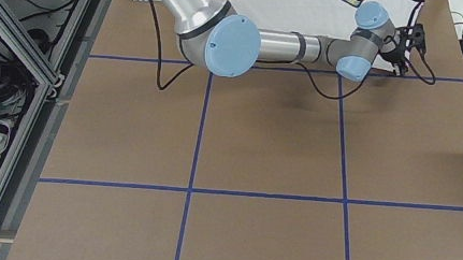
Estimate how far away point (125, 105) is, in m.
1.168
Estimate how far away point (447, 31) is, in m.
1.337
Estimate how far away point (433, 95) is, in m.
1.192
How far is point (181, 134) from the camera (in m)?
1.116
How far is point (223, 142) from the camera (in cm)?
110.0
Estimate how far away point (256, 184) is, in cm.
103.1
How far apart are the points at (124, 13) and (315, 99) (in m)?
0.732
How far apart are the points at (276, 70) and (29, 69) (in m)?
1.424
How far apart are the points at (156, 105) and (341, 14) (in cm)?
68.8
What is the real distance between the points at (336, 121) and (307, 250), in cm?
36.2
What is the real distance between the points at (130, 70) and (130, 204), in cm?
42.7
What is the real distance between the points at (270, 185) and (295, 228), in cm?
12.4
